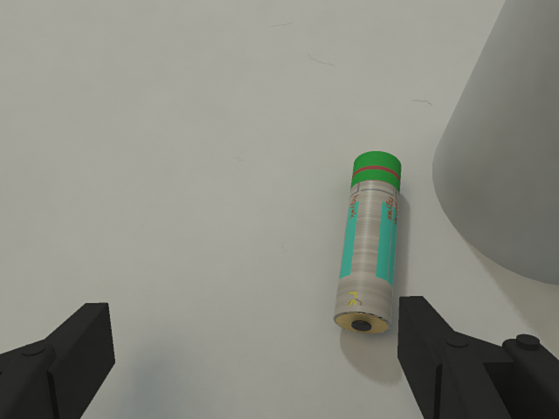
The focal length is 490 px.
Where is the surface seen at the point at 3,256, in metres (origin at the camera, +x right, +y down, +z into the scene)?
(-0.099, 0.017, 0.177)

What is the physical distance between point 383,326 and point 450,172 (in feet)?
0.213

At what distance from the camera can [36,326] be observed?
0.164 meters

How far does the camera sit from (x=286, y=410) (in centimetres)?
15.2

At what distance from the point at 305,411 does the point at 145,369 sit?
0.171 feet

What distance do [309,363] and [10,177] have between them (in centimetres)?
13.7

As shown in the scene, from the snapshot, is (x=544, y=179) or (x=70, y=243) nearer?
(x=544, y=179)

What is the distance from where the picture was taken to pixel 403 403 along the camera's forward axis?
154 mm

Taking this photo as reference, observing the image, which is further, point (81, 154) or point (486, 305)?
point (81, 154)

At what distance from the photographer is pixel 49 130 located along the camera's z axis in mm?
209

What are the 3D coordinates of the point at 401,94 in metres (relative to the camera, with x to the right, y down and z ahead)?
(0.056, -0.053, 0.226)

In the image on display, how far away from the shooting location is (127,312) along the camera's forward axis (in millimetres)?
167

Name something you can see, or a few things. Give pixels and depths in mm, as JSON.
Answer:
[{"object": "battery", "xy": [369, 245], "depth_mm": 163}]

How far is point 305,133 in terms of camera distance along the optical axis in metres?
0.212

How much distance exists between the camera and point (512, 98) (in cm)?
14.0

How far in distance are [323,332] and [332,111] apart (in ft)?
0.331

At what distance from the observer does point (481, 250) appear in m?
0.182
